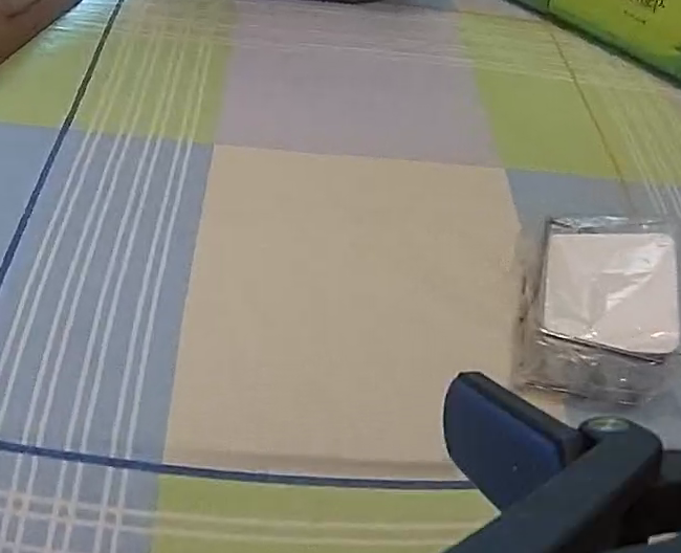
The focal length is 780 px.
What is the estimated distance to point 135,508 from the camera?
227mm

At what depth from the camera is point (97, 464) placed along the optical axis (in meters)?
0.235

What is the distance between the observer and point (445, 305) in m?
0.313

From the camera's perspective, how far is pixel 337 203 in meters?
0.344

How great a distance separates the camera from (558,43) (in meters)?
0.496

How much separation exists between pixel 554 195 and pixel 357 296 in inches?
5.12

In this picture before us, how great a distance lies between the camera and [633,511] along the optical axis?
9.2 centimetres

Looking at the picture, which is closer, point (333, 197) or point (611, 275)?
point (611, 275)

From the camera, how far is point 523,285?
328 mm

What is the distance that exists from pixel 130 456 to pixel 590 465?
0.180 metres

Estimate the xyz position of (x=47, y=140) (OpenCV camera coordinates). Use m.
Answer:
(-0.133, -0.061, 0.336)

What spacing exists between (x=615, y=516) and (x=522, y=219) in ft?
0.934

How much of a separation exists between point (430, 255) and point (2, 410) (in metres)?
0.183

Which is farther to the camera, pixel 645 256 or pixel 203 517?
pixel 645 256

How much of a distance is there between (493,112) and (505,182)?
0.063 m

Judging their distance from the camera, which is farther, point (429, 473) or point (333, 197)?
point (333, 197)

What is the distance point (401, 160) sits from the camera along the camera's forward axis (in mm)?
374

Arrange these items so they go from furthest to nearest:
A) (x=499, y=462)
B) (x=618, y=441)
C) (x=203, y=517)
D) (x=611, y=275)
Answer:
(x=611, y=275), (x=203, y=517), (x=499, y=462), (x=618, y=441)

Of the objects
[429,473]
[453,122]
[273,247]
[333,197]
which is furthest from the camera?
[453,122]

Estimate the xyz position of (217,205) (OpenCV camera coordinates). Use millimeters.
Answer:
(-52, -30, 328)

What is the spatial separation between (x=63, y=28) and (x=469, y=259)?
10.13 inches

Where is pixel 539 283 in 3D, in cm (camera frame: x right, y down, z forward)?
(7.6, 0.4, 29.2)

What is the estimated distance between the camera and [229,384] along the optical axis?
10.50 inches
